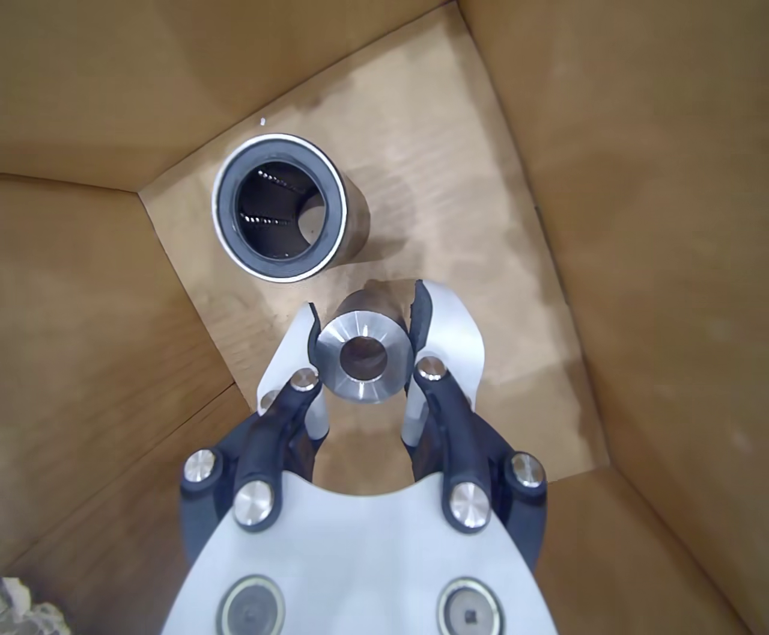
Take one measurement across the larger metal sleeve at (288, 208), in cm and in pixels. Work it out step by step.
Actual size ≈ 4.9 cm
Edge pixels: (235, 262), (333, 164)
Size in the image = √((333 - 235)² + (262 - 164)²) = 139 px
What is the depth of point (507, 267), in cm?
15.8
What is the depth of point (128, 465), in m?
0.119
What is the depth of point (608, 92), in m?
0.075
